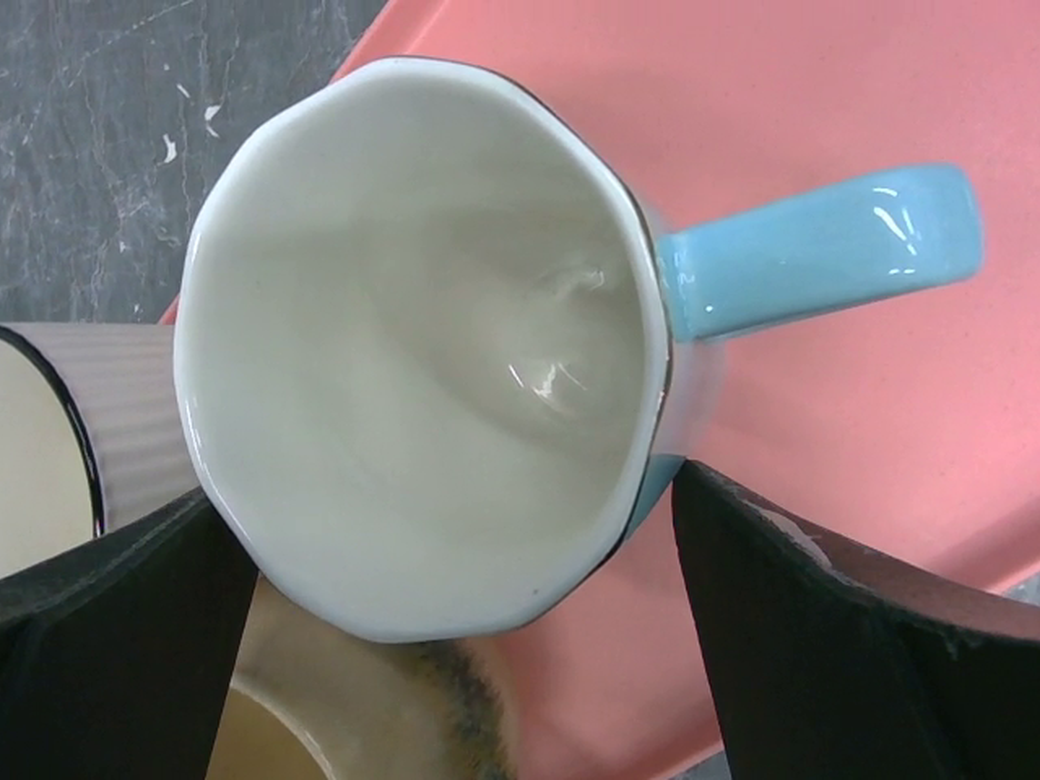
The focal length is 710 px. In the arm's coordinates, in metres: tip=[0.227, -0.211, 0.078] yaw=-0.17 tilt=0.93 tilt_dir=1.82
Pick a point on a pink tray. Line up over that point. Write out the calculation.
Pink tray: pixel (936, 415)
Spot straight below the gripper: (466, 479)
Error right in the picture ~ 0.090 m
Error up in the picture ~ 0.011 m
Picture right, in the arm's axes = (cos(yaw), sin(yaw)) = (cos(-0.17), sin(-0.17)) = (0.986, -0.169)
Picture up, in the arm's axes = (-sin(yaw), cos(yaw)) = (0.169, 0.986)
Move = error right * picture right + error up * picture up = 0.090 * (0.986, -0.169) + 0.011 * (0.169, 0.986) = (0.091, -0.004) m
Goal = tip + move = (0.227, -0.211) + (0.091, -0.004) = (0.318, -0.215) m
Distance to move = sqrt(0.091**2 + (-0.004)**2) = 0.091 m
Lined up to begin with (within 0.02 m)? 0.091 >= 0.02, so no
